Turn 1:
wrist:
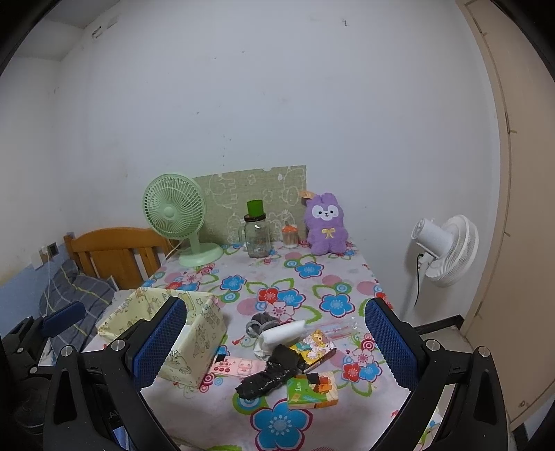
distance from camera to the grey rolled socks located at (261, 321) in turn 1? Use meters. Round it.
~0.38 metres
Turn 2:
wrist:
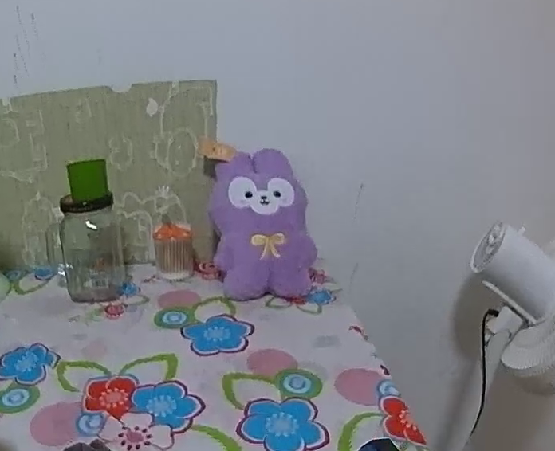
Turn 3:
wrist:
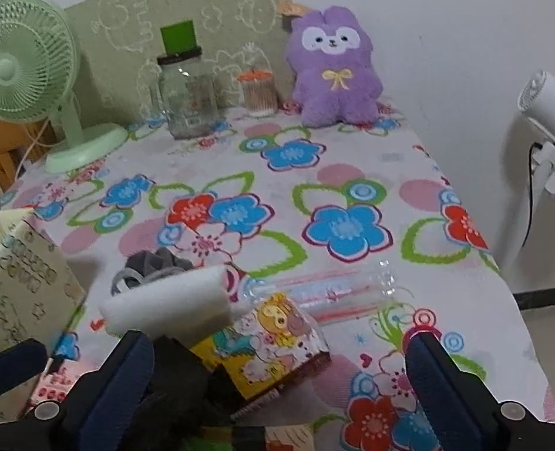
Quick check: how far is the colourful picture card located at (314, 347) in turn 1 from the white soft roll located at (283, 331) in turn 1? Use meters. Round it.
~0.07 metres
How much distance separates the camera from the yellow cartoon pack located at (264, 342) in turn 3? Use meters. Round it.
~0.20 metres
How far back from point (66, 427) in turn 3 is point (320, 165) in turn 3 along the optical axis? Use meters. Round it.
~0.37 metres
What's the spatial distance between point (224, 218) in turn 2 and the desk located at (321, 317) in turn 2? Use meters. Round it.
~0.19 metres
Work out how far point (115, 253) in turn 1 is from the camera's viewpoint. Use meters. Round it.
~0.89 metres
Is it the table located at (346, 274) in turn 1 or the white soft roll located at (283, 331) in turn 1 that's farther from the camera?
the table
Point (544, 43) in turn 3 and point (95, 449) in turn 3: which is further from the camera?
point (544, 43) in turn 3
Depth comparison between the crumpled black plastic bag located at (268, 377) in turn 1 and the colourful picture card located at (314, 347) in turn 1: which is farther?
the colourful picture card
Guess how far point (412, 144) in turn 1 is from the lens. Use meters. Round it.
~0.66 metres
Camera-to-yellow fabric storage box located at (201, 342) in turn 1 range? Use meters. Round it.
~0.30 metres
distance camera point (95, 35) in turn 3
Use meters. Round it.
~0.58 metres
